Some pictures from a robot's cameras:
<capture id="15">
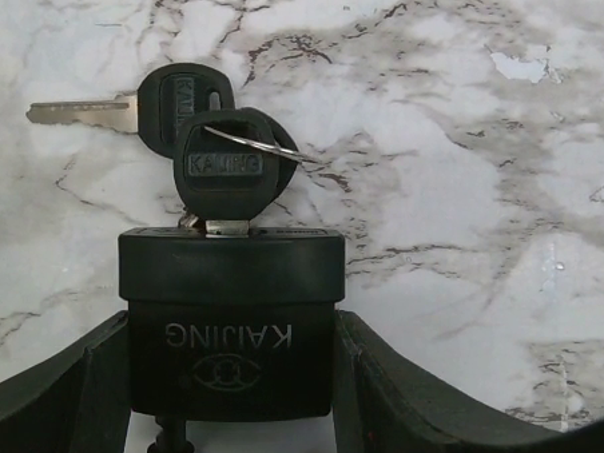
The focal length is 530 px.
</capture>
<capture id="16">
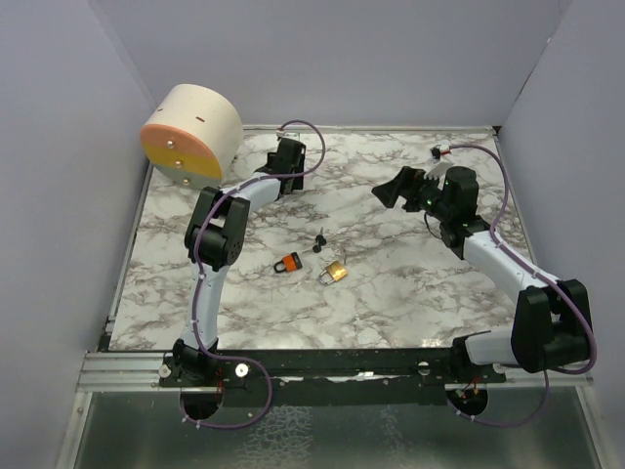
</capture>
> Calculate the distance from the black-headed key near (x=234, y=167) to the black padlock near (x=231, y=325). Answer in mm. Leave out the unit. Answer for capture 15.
39
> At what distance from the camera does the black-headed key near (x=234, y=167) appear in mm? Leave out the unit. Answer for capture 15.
133
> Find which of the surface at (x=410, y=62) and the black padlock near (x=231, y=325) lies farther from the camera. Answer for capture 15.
surface at (x=410, y=62)
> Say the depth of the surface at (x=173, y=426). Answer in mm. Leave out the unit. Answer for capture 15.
135
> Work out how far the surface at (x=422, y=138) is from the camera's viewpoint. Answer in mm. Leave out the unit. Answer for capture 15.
159
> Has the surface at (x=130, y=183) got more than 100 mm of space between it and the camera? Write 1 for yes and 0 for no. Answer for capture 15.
1
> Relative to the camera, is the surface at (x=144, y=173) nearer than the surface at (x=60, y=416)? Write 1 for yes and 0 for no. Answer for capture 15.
0
